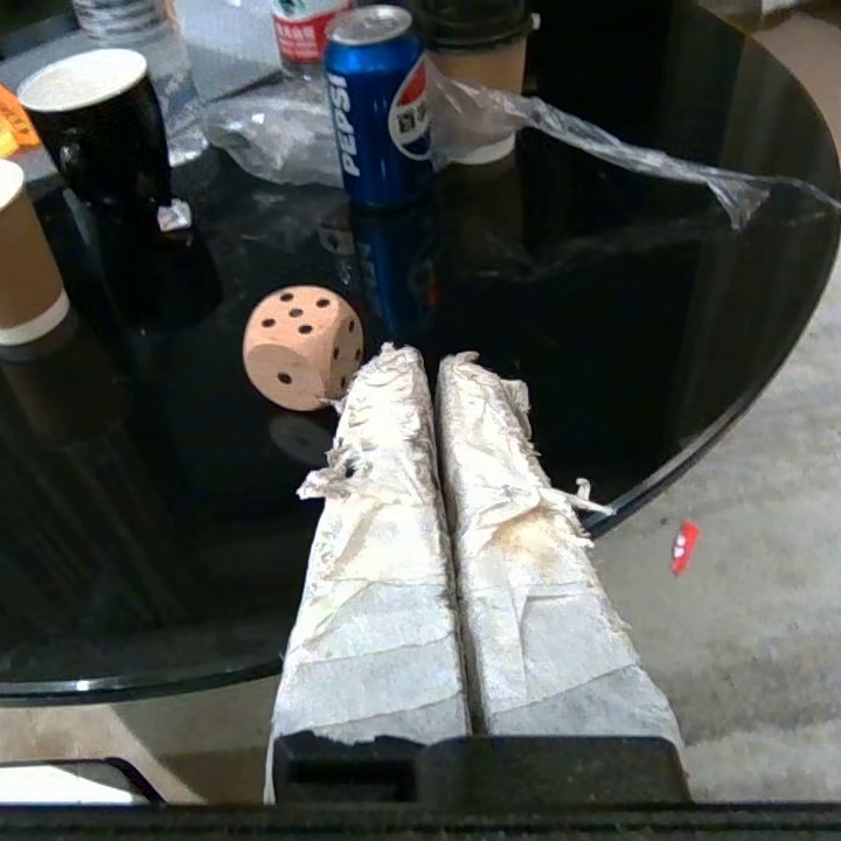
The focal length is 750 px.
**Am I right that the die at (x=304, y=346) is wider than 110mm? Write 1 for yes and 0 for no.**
0

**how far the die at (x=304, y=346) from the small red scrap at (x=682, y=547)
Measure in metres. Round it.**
roughly 0.60m

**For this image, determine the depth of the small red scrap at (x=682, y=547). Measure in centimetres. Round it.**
Its depth is about 82cm.

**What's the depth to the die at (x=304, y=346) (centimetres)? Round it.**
Looks like 39cm.

